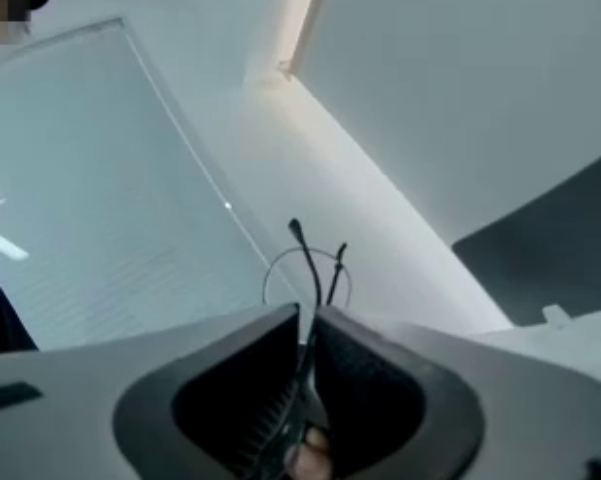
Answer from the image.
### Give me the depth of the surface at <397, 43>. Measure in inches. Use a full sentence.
In this image, the depth of the surface at <397, 43> is roughly 21 in.

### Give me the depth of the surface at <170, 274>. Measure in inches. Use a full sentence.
In this image, the depth of the surface at <170, 274> is roughly 28 in.

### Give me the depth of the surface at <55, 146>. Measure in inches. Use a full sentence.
In this image, the depth of the surface at <55, 146> is roughly 26 in.

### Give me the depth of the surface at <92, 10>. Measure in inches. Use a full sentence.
In this image, the depth of the surface at <92, 10> is roughly 30 in.

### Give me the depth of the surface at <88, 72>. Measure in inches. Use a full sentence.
In this image, the depth of the surface at <88, 72> is roughly 29 in.

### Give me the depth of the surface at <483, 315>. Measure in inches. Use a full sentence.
In this image, the depth of the surface at <483, 315> is roughly 33 in.

